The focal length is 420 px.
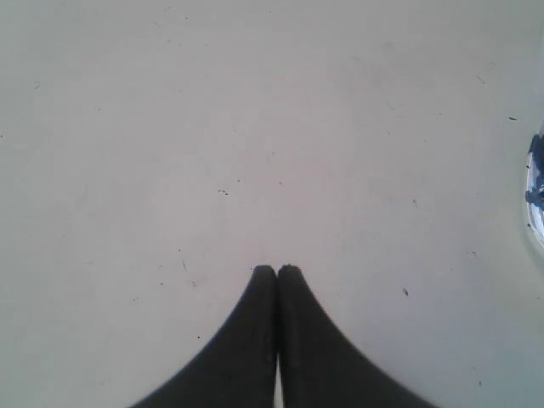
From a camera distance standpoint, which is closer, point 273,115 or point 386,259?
point 386,259

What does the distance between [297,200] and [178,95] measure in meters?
0.186

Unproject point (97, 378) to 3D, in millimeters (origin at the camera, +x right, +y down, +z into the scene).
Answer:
(-93, 103, 226)

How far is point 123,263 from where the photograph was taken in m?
0.277

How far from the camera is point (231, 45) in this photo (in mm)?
496

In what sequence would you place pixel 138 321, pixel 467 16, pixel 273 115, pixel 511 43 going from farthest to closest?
pixel 467 16 → pixel 511 43 → pixel 273 115 → pixel 138 321

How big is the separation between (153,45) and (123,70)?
0.061 meters

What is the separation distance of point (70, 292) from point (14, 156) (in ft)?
0.532

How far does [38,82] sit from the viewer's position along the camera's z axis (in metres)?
0.447

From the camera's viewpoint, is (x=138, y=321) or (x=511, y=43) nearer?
(x=138, y=321)

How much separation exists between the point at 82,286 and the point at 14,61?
34.5 centimetres

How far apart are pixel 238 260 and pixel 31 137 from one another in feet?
0.780

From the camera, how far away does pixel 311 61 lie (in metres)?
0.463

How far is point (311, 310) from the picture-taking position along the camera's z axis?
91mm

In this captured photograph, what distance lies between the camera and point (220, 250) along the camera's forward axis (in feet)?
0.928

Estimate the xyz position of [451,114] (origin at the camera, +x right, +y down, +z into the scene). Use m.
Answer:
(0.165, -0.065, 0.386)

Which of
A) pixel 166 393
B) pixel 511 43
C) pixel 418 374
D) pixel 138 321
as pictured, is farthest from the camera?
pixel 511 43

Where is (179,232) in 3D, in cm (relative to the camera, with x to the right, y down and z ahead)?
(-6.5, 3.3, 29.5)

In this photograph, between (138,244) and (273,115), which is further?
(273,115)

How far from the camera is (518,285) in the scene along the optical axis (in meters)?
0.259

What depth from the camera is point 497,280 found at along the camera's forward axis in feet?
0.858

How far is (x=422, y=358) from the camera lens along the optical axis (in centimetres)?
22.8

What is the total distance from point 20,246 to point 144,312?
0.356 ft
